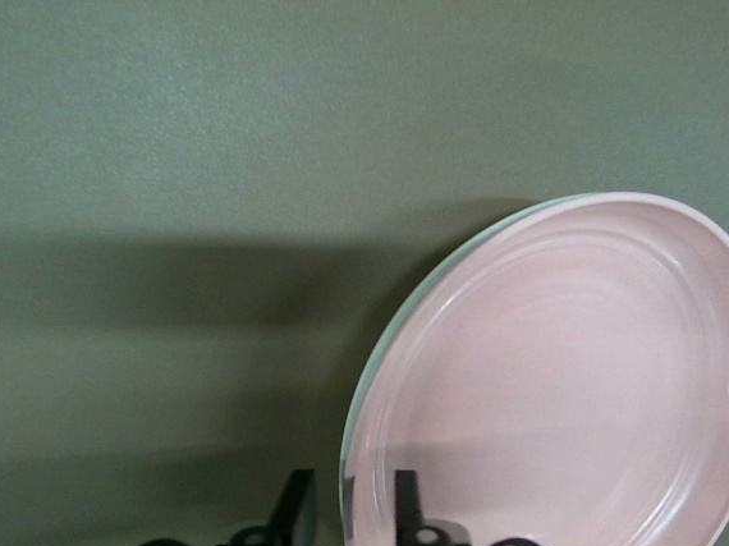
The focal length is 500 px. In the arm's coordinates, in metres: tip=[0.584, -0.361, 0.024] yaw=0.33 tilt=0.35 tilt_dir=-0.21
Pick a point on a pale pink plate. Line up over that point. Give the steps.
Pale pink plate: at (567, 382)
Going straight down, the gripper lands at: (350, 490)
Offset right in the picture ≈ 0.094 m
Offset up in the picture ≈ 0.021 m
Picture right, in the arm's axes = (cos(yaw), sin(yaw)) = (cos(0.33), sin(0.33)) = (0.946, 0.324)
Picture up, in the arm's axes = (-sin(yaw), cos(yaw)) = (-0.324, 0.946)
Move = offset right · picture right + offset up · picture up = 0.094 · (0.946, 0.324) + 0.021 · (-0.324, 0.946) = (0.082, 0.050) m
Target = tip + move = (0.584, -0.361) + (0.082, 0.050) = (0.666, -0.311) m
Distance to move = √(0.082² + 0.050²) = 0.096 m
Lined up to begin with (within 0.02 m)? 0.096 ≥ 0.02, so no
